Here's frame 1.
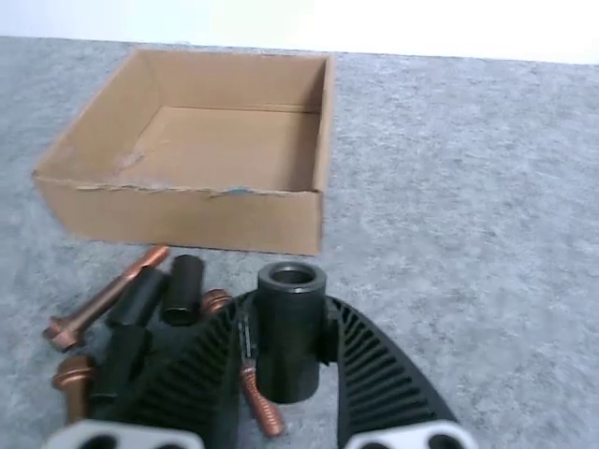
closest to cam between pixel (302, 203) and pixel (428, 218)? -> Pixel (302, 203)
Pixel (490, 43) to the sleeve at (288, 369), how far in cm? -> 40 cm
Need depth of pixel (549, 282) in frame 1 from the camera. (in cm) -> 23 cm
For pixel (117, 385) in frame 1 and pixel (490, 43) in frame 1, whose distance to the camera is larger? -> Pixel (490, 43) in frame 1
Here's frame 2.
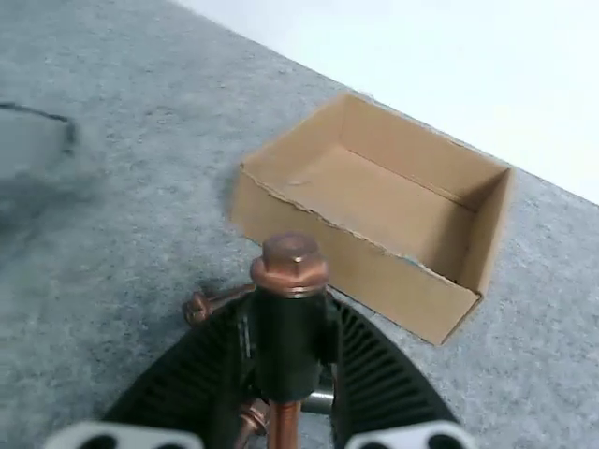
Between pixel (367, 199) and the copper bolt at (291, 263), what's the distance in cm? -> 23 cm
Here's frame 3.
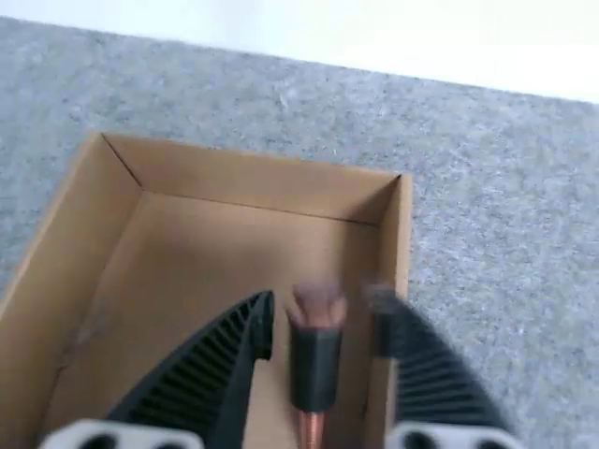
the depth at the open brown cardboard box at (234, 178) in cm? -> 21 cm
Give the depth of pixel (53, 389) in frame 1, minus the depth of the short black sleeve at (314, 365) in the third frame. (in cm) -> 7 cm
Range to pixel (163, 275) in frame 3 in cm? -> 22 cm
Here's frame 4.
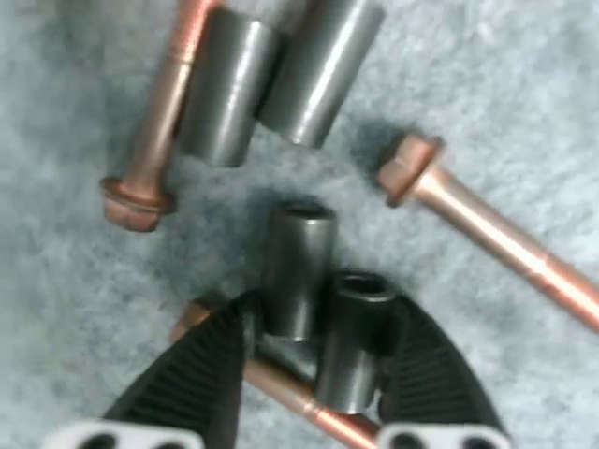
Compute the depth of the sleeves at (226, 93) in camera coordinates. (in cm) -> 10 cm
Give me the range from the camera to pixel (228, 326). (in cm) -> 10 cm
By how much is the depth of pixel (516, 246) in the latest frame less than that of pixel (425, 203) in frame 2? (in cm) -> 24 cm
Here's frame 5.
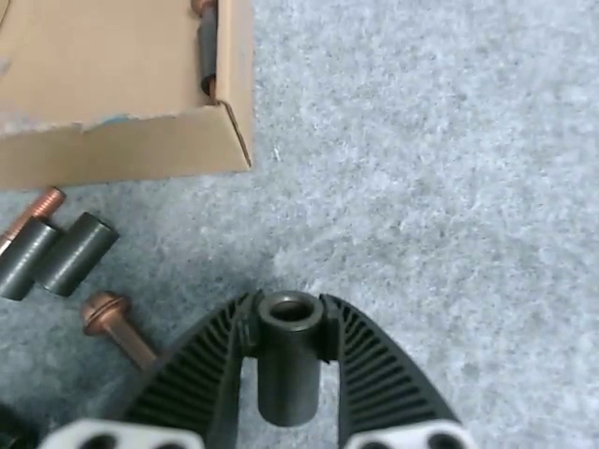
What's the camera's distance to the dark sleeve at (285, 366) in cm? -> 11 cm
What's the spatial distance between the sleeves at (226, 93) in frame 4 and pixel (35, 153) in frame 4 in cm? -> 6 cm
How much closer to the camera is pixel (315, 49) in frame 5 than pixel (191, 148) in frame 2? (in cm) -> 10 cm
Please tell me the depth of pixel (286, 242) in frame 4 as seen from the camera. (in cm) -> 11 cm
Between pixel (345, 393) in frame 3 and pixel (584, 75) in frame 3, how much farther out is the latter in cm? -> 7 cm
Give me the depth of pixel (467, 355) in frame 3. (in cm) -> 20 cm
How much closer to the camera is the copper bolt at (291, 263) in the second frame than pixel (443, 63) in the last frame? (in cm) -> 11 cm
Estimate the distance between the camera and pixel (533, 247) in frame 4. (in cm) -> 10 cm
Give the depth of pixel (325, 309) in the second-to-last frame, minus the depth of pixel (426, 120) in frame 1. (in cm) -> -22 cm
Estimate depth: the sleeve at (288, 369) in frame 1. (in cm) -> 12 cm
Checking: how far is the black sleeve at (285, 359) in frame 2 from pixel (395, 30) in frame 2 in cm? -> 40 cm
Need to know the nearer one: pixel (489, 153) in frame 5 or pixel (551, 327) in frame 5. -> Pixel (551, 327) in frame 5
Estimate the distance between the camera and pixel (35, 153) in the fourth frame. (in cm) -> 12 cm
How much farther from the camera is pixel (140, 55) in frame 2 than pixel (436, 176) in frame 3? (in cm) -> 18 cm
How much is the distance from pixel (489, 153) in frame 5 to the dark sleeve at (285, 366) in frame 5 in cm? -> 14 cm
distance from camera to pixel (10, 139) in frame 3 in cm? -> 26 cm
